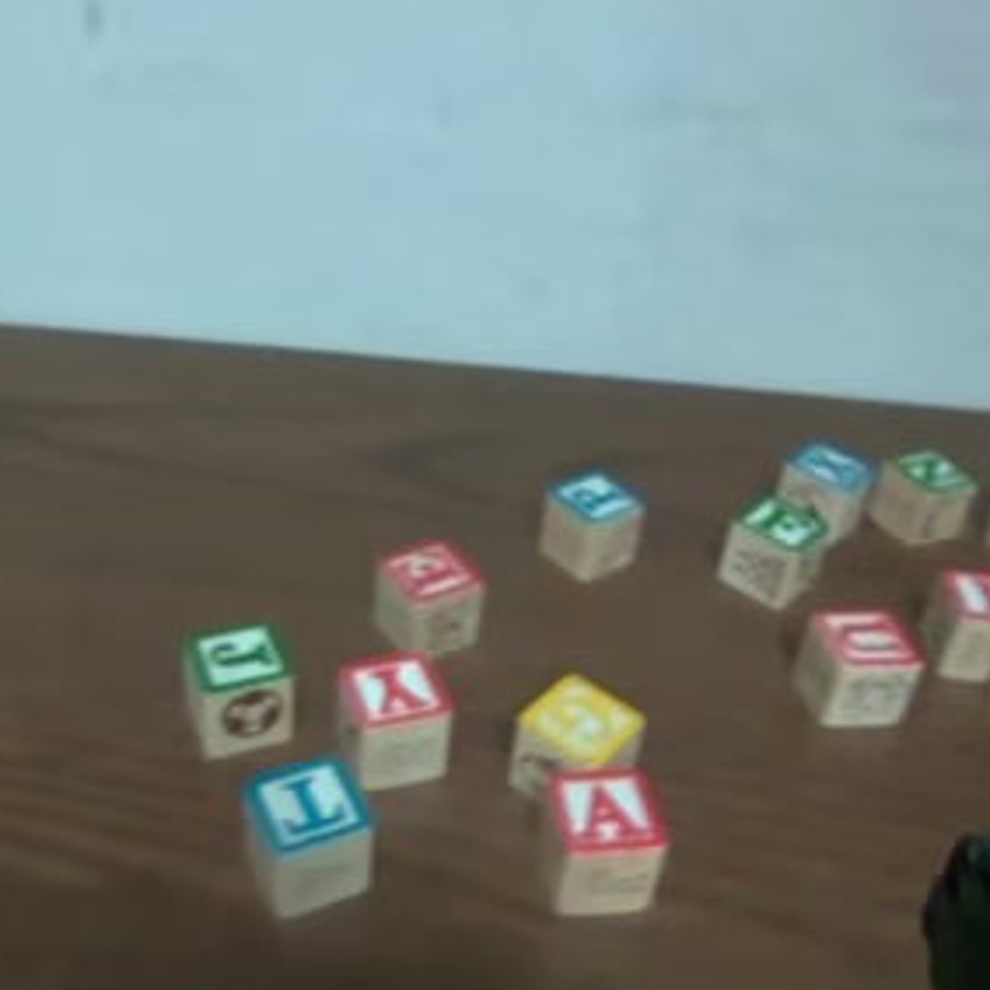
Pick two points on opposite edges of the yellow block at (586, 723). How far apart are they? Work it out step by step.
True size ≈ 3.0 cm
Endpoints: (544, 694), (622, 748)
Size in pixels = √((622 − 544)² + (748 − 694)²) = 95 px
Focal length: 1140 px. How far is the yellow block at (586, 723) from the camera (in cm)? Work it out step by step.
Distance from the camera = focal length × true size ÷ size in pixels = 1140 × 3.0 ÷ 95 = 36.0 cm
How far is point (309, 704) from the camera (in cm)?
40.6
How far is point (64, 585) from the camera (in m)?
0.456
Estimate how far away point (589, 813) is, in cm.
33.4
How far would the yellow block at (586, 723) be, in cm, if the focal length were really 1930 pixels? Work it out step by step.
Distance from the camera = focal length × true size ÷ size in pixels = 1930 × 3.0 ÷ 95 = 60.9 cm
